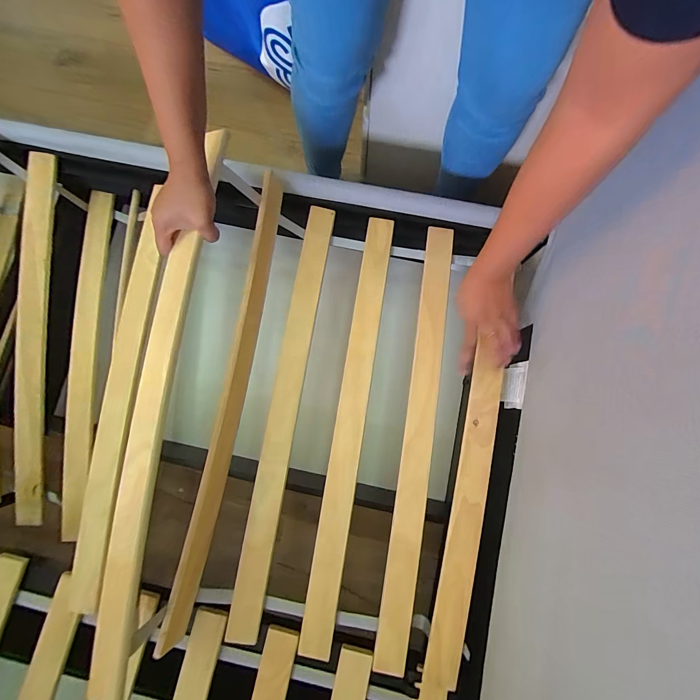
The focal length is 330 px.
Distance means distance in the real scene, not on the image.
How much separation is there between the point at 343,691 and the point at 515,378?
1.808 feet

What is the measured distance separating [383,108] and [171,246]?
0.514m

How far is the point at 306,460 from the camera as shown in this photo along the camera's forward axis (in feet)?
2.685

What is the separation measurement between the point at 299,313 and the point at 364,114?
1.567 feet

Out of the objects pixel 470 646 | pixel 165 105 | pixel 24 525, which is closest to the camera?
pixel 165 105

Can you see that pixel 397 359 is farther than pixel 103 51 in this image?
No

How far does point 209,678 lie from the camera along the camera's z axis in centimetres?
49.3

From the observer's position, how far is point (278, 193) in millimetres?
603

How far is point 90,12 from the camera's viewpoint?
1.037 meters

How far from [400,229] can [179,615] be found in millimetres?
719

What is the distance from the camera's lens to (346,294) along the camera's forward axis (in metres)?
0.884

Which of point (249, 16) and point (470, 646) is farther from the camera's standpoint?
point (249, 16)

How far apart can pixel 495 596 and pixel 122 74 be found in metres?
1.690

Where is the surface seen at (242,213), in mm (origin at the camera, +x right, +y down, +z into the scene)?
(-223, -283, 690)

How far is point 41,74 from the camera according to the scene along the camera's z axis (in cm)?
98.2

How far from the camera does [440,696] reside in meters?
0.487

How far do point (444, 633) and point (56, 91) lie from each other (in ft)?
5.385

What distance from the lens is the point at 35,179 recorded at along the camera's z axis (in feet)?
2.182

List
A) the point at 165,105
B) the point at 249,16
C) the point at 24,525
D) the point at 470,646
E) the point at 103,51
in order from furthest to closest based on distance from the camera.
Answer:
the point at 103,51
the point at 249,16
the point at 24,525
the point at 470,646
the point at 165,105

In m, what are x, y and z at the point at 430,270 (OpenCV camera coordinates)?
(0.151, -0.149, 0.624)

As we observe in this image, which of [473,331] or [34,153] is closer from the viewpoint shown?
[473,331]

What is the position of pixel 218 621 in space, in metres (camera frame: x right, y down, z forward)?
(-0.200, 0.415, 0.511)

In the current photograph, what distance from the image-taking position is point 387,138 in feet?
2.442
